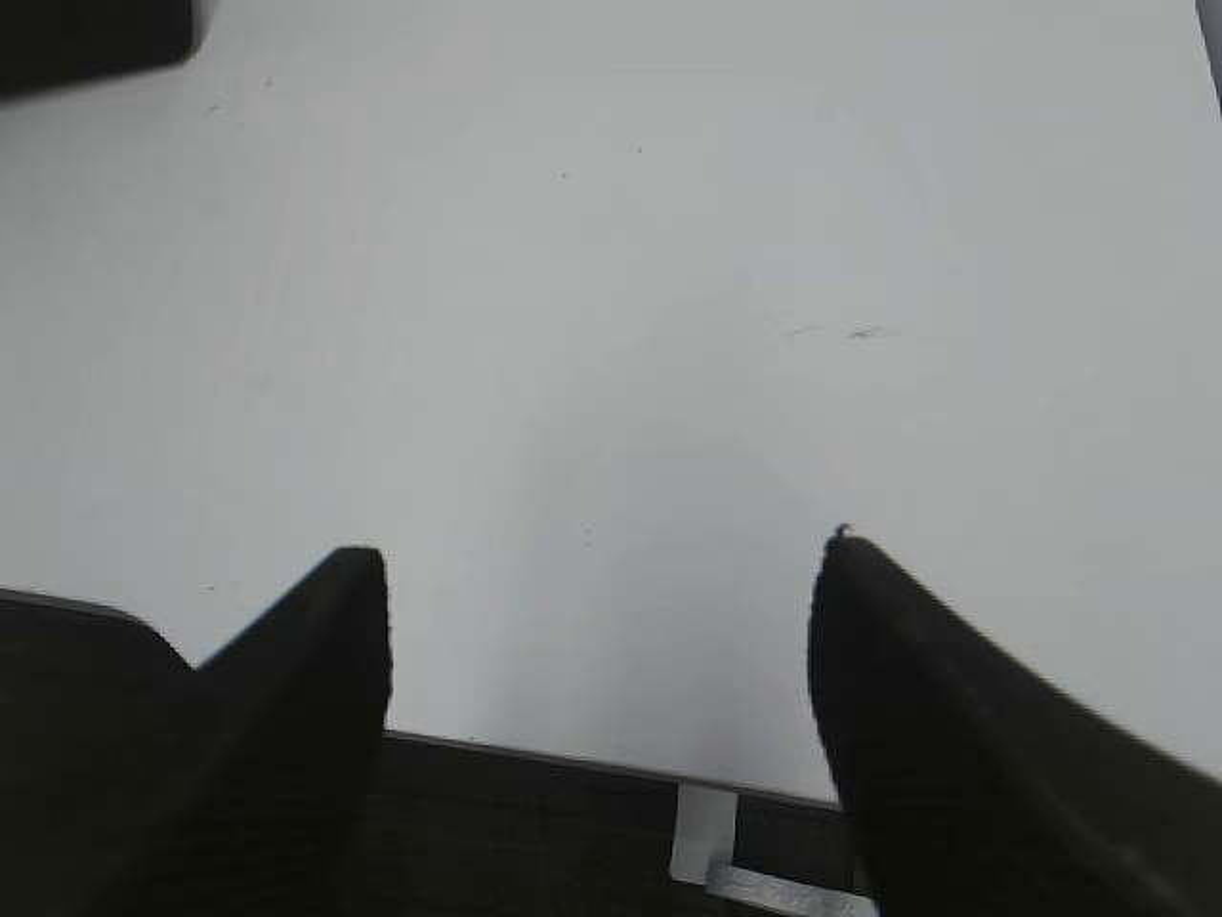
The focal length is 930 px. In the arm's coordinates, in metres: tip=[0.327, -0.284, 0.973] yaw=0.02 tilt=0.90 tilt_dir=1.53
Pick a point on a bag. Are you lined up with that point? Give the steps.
Bag: at (96, 37)
Spot straight below the gripper: (529, 868)
Error right in the image ≈ -0.191 m
Error up in the image ≈ 0.290 m
Image right, in the arm's axes = (cos(yaw), sin(yaw)) = (cos(0.02), sin(0.02)) = (1.000, 0.020)
Image up, in the arm's axes = (-sin(yaw), cos(yaw)) = (-0.020, 1.000)
Move = error right × image right + error up × image up = -0.191 × (1.000, 0.020) + 0.290 × (-0.020, 1.000) = (-0.197, 0.286) m
Target = tip + move = (0.327, -0.284) + (-0.197, 0.286) = (0.130, 0.002) m
Distance to move = √((-0.197)² + 0.286²) = 0.347 m
Lined up (within 0.02 m)? 0.347 ≥ 0.02, so no
